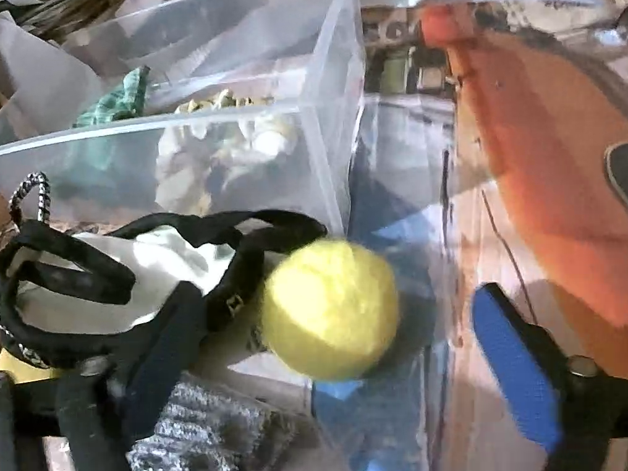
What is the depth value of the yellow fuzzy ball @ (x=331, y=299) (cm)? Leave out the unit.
11.1

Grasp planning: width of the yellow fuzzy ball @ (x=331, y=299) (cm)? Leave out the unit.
4.4

